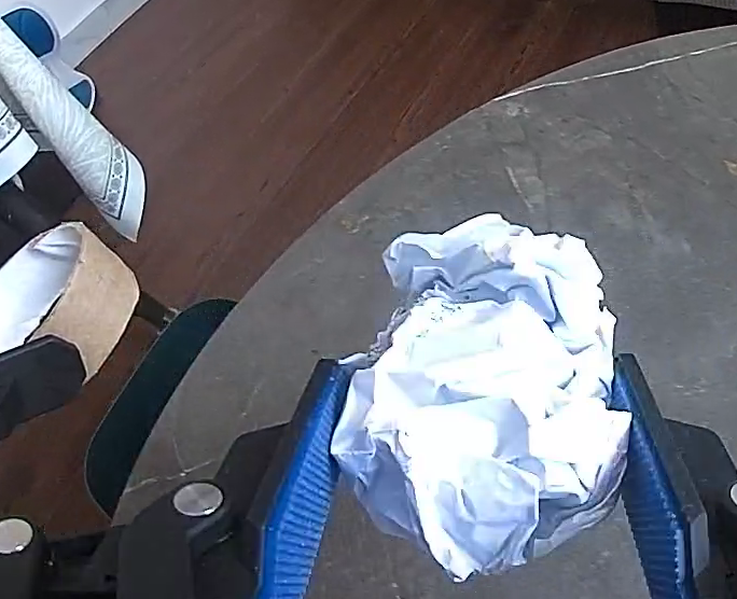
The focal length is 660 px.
Measured from the camera, the spot at pixel 135,37 is 1727 millimetres away.
In the real scene, the spot at pixel 60,49 and the spot at pixel 526,179 are separated by 1904 millimetres, point to point.
The distance between the lens and the spot at pixel 60,49 is 1711 millimetres.
Of the spot at pixel 113,311 and the spot at pixel 627,377, the shallower in depth is the spot at pixel 627,377.
The distance from the camera to the spot at pixel 91,78 is 1668 millimetres.
In the real scene, the spot at pixel 704,463 and the spot at pixel 627,377 are separated by 24 millimetres, point to point.
Seen from the camera, the spot at pixel 526,179 lies at a depth of 224 millimetres.
The estimated depth of the spot at pixel 704,463 from the camera is 82 millimetres.
